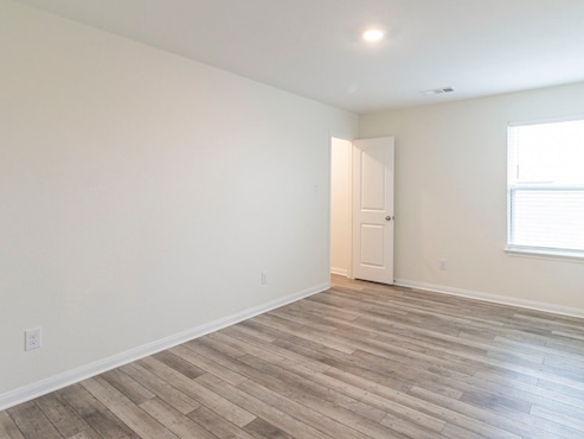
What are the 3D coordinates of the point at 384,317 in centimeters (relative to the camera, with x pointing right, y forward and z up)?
(97, 394, -102)

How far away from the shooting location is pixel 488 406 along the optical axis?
2310mm

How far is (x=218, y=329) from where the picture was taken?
3.60 metres

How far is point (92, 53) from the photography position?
8.63 feet

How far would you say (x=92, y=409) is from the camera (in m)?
2.30

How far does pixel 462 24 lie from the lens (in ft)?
8.23

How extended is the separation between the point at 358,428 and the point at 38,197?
2402mm

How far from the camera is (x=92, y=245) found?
2.69 meters

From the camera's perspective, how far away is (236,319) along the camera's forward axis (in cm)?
381

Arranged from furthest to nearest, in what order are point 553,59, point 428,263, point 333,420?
point 428,263 → point 553,59 → point 333,420

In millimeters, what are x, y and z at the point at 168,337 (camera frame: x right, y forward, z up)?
(-1050, 3227, -1003)

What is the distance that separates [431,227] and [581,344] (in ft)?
6.81

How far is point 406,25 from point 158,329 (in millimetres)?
3015

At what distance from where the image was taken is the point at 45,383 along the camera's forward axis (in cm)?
249

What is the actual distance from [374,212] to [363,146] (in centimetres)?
98

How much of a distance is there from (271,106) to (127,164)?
1.82 metres

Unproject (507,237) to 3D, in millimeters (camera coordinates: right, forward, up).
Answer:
(2537, 4369, -213)

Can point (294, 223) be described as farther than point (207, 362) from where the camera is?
Yes

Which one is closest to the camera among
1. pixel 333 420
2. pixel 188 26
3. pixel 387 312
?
pixel 333 420

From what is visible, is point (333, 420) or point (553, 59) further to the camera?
point (553, 59)

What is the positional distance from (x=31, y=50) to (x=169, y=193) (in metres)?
1.33

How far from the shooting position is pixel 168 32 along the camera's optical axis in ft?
8.85
